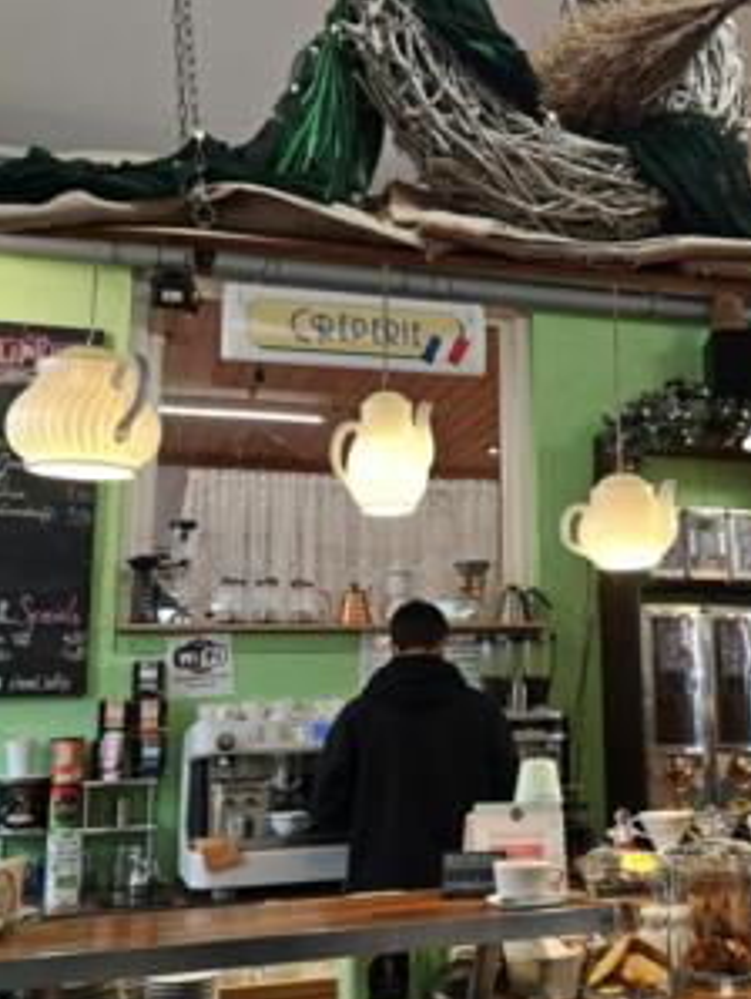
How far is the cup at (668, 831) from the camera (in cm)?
235.0
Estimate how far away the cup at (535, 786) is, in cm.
220.0
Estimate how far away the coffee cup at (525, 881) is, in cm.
212.0
